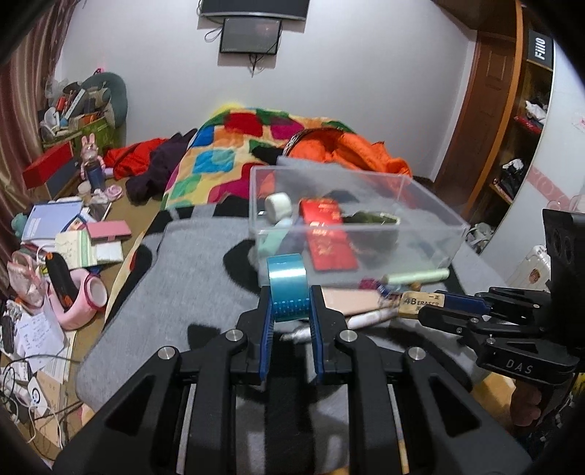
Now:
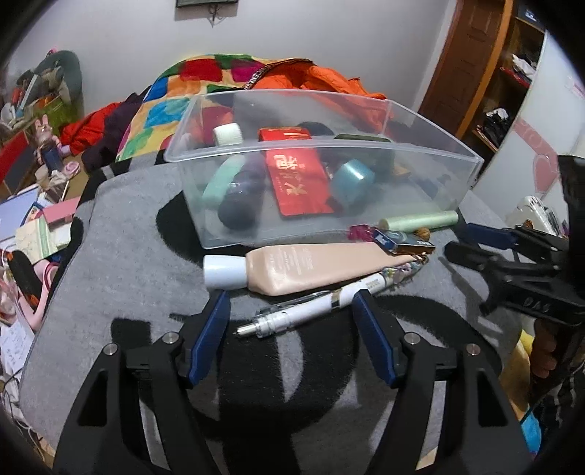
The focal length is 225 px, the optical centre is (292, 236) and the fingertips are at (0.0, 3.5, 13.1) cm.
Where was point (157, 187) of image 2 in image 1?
[221, 235]
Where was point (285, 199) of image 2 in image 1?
[318, 257]
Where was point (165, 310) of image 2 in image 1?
[231, 321]
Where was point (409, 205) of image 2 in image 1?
[409, 263]
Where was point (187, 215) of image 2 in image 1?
[246, 261]
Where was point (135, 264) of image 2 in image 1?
[208, 289]
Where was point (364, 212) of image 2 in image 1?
[374, 268]
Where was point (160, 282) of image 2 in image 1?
[228, 304]
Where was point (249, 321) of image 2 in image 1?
[289, 332]
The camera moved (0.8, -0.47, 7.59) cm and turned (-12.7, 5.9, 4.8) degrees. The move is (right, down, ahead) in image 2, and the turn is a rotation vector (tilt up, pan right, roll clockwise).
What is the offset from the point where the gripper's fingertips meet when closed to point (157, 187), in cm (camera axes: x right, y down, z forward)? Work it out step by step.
In image 1: (221, 235)
Lens distortion: too large to triangulate
Depth by eye ≈ 18.4 cm
Right of the camera ≈ -12.9 cm
Down from the camera ≈ -4.6 cm
From the fingertips = (right, down, depth) - fingertips = (-12.9, -4.6, 18.4) - (0.0, 3.5, 13.1) = (-12.9, -8.1, 5.3) cm
Would closing now pinch that exact spot? no
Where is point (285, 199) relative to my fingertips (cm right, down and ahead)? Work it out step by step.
In image 1: (318, 257)
Lens distortion: small
With the camera's turn undone = (318, 257) rotated by (12.7, -5.9, -4.8) degrees = (294, 206)
Parallax in x = 294 - 285 = 9 px, too small to triangulate
Depth by eye ≈ 13.4 cm
Right of the camera = (x - centre x) · depth / focal length = (285 - 292) · 13.4 / 225 = -0.4 cm
Down from the camera = (y - centre y) · depth / focal length = (199 - 236) · 13.4 / 225 = -2.2 cm
From the fingertips = (right, down, depth) - fingertips = (-0.4, -2.2, 13.4) - (0.0, 3.5, 13.1) = (-0.4, -5.7, 0.3) cm
Would closing now pinch that exact spot? no
